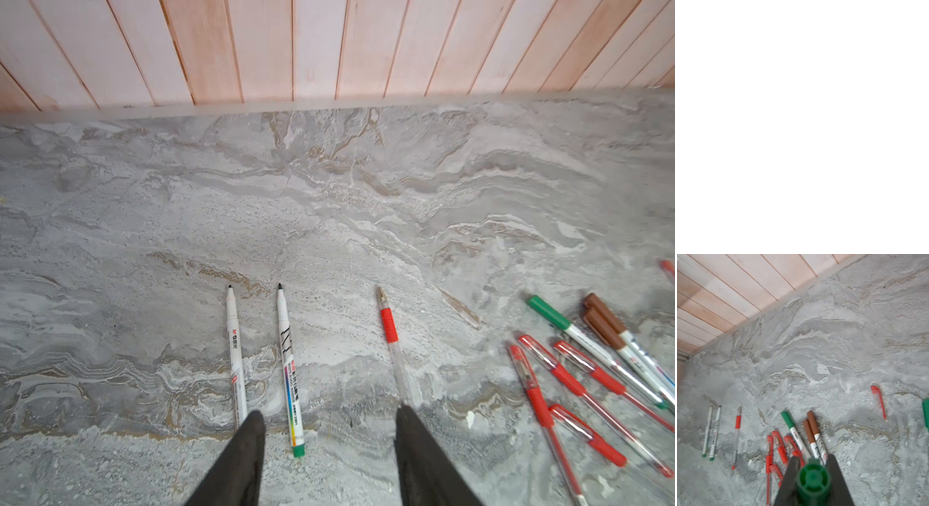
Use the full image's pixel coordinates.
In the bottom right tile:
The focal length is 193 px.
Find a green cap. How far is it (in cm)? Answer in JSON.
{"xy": [813, 483], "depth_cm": 7.1}
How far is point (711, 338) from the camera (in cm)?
77.5
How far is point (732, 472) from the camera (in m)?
0.45
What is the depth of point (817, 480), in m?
0.07
